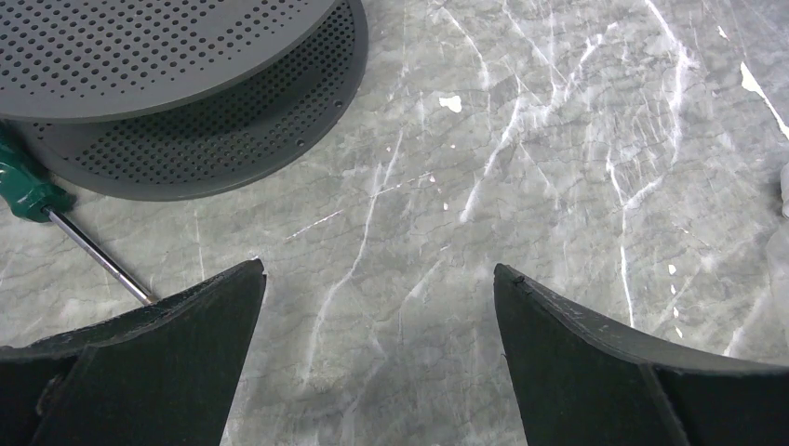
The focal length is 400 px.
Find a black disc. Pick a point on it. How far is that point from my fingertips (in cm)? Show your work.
Where the fingertips would meet: pixel (376, 272), depth: about 14.9 cm
Black disc: pixel (193, 150), depth: about 19.6 cm
Forward = object depth - fingertip depth = 19.6 - 14.9 = 4.7 cm
Right of the fingertips: about -9.2 cm
Down from the fingertips: about -5.4 cm
Straight-line distance = sqrt(forward^2 + right^2 + down^2) = sqrt(4.7^2 + (-9.2)^2 + (-5.4)^2) = 11.7 cm
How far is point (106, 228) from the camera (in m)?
0.19
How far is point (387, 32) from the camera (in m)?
0.24
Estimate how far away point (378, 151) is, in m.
0.21
